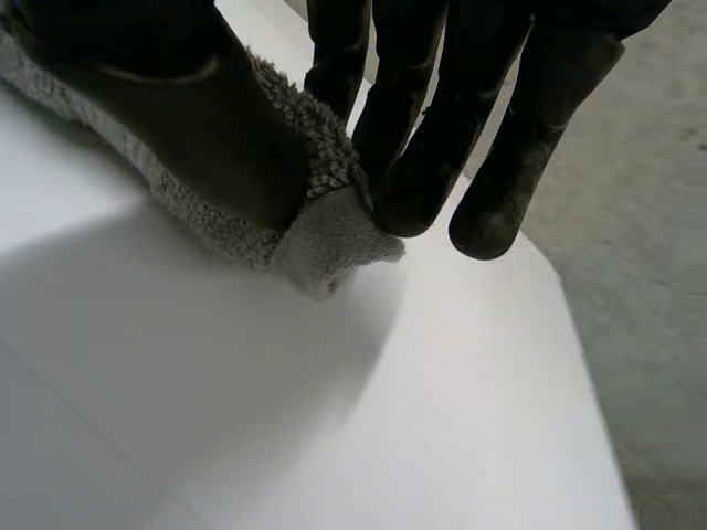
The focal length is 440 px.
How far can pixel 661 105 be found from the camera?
19.25 inches

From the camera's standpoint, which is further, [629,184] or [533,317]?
[629,184]

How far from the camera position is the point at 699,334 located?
22.29 inches

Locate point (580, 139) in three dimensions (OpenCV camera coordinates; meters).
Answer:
(0.281, -0.148, 0.526)

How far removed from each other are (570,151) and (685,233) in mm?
173

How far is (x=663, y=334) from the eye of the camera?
581 millimetres

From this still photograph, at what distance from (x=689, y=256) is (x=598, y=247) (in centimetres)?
10.4

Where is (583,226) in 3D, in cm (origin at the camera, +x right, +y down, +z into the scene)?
(30.4, -4.5, 56.2)

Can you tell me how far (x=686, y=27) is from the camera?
45.8cm

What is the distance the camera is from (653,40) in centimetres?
46.9

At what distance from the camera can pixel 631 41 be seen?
475 millimetres

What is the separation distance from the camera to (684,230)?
529 mm

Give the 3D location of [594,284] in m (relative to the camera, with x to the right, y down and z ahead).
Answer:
(0.331, 0.031, 0.585)

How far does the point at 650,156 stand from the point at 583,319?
0.753 ft

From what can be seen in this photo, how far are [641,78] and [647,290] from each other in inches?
10.47

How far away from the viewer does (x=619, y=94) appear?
1.630 ft

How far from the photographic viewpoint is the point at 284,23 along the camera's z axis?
512 millimetres

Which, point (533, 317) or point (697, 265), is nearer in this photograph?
point (533, 317)

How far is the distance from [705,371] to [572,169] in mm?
335

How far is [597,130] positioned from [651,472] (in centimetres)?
53.0
